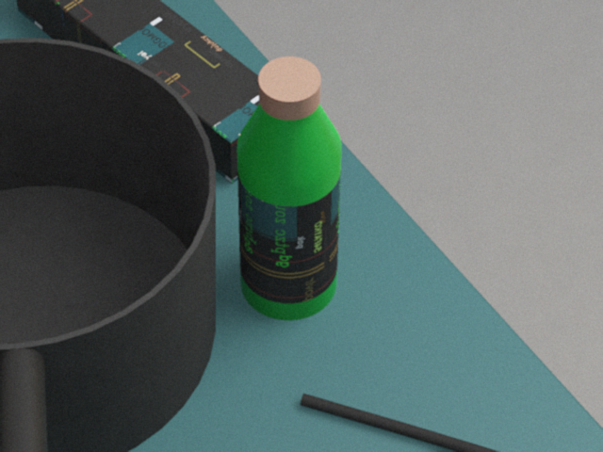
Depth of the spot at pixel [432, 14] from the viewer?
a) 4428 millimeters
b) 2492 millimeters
b
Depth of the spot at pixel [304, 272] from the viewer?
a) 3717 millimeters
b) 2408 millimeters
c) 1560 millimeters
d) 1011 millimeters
d
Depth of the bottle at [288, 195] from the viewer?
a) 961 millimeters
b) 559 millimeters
a
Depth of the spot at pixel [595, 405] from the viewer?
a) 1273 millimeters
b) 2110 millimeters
b
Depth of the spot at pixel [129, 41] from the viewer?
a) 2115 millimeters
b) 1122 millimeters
b
